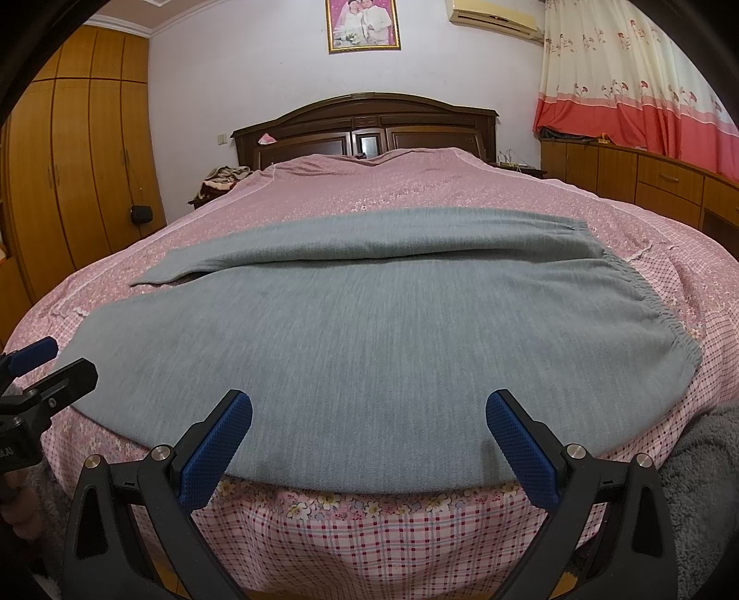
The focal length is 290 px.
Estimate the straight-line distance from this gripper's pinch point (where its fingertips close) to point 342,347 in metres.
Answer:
0.037

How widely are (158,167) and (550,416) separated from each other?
277.6 cm

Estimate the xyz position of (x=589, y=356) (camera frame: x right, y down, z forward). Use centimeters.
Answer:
(12.3, 2.6, 12.4)

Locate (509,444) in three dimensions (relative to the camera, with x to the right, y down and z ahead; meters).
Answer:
(0.049, 0.047, 0.083)

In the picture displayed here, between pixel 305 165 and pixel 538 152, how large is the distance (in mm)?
1772

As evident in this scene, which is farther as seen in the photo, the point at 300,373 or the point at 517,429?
the point at 300,373

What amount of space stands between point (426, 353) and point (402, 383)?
24mm

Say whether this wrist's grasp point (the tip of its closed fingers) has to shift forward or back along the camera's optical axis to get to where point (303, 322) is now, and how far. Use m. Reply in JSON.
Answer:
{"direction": "forward", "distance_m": 0.052}

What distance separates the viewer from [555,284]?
0.613ft

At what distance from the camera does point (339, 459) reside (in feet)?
0.342

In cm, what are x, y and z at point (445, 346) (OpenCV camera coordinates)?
(4.2, 1.9, 15.1)

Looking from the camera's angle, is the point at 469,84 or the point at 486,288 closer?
the point at 486,288

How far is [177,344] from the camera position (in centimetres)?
17.1

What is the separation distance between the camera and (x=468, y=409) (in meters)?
0.117

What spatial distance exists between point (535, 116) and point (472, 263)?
2.322 m

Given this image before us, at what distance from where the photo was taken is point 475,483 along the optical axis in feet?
0.294

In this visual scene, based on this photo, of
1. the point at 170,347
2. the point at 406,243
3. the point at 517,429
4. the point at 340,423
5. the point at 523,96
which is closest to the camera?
the point at 517,429

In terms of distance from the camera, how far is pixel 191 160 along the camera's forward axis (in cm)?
172.7

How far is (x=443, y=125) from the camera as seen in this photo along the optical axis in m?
1.679

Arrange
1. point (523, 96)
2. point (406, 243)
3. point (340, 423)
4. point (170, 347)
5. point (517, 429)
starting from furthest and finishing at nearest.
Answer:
point (523, 96), point (406, 243), point (170, 347), point (340, 423), point (517, 429)

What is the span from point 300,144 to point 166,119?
4.215ft

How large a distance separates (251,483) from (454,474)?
0.084 metres

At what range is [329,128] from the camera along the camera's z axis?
1.688 meters

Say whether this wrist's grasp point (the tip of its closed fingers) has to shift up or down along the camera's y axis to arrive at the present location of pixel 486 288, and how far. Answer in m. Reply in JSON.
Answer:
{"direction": "up", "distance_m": 0.052}

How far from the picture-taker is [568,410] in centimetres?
10.1

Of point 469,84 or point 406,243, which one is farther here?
point 469,84

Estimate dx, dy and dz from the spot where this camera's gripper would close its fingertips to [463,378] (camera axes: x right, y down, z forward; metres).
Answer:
(0.045, -0.004, 0.002)
